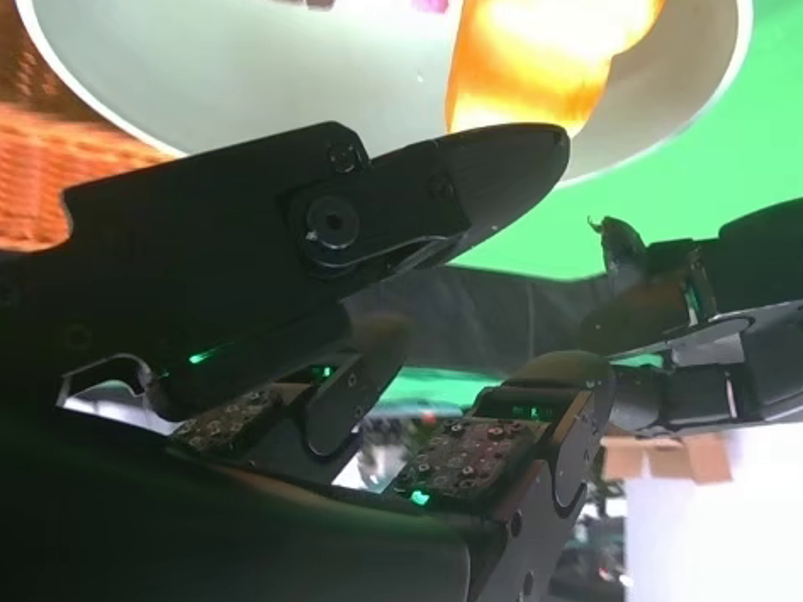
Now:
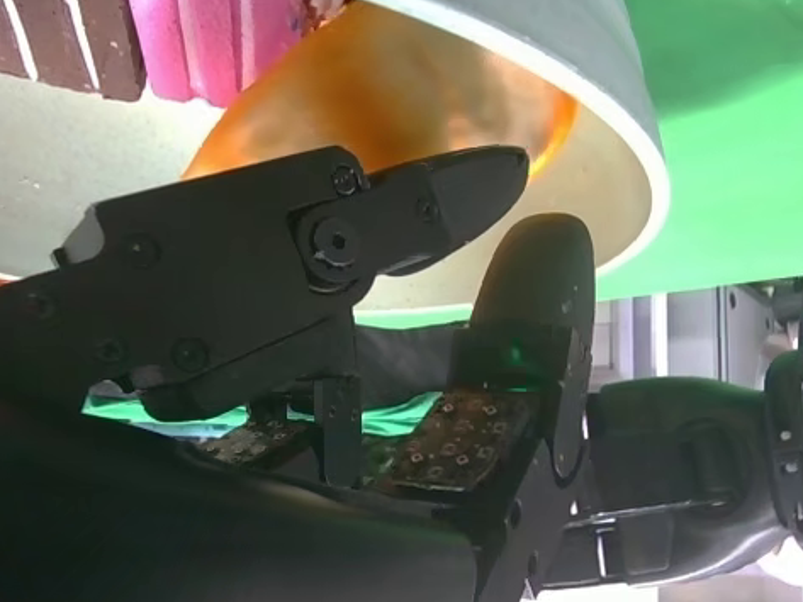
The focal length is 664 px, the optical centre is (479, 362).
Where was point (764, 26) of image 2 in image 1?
out of view
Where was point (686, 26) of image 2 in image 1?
out of view
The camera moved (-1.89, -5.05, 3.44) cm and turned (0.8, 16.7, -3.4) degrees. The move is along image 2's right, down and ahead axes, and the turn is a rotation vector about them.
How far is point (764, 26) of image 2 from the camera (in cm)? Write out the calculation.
Match in image 1: out of view, so can't triangulate
Estimated depth ≈ 22.9 cm
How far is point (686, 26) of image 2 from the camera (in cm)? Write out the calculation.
Match in image 1: out of view, so can't triangulate
Estimated depth ≈ 22.9 cm
